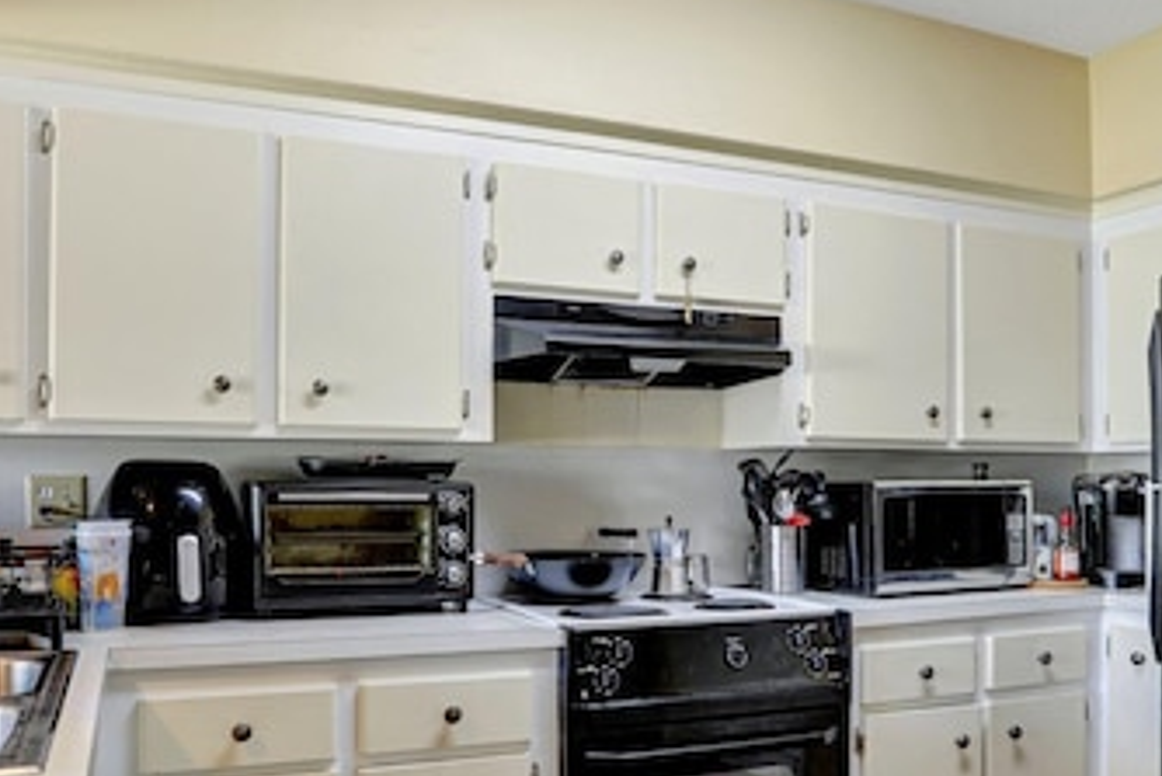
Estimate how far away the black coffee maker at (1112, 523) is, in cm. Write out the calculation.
Opposite edges: (1109, 472), (1109, 586)
True size ≈ 33.6 cm
Apparent size = 586 - 472 = 114 px
Focal length ≈ 1100 px
Depth = focal length × true size / apparent size = 1100 × 33.6 / 114 = 324.2 cm
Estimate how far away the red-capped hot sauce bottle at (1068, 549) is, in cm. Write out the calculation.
Opposite edges: (1067, 507), (1067, 582)
True size ≈ 22.7 cm
Apparent size = 582 - 507 = 75 px
Depth = focal length × true size / apparent size = 1100 × 22.7 / 75 = 332.9 cm
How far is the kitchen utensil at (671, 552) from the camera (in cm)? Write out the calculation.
Opposite edges: (671, 517), (671, 598)
True size ≈ 21.8 cm
Apparent size = 598 - 517 = 81 px
Depth = focal length × true size / apparent size = 1100 × 21.8 / 81 = 296.0 cm
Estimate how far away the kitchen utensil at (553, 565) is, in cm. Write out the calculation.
Opposite edges: (499, 579), (645, 556)
True size ≈ 36.6 cm
Apparent size = √((645 - 499)² + (579 - 556)²) = 148 px
Depth = focal length × true size / apparent size = 1100 × 36.6 / 148 = 272.0 cm
